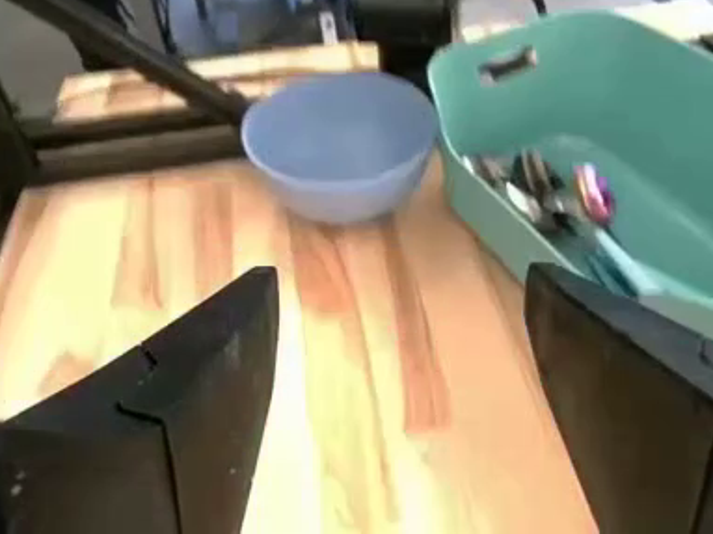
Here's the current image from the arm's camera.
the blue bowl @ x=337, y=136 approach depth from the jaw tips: 0.41m
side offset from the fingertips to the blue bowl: left by 0.03m
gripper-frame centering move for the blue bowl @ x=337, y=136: left by 0.03m; down by 0.08m
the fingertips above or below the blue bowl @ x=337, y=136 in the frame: below
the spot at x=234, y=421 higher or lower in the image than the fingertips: lower
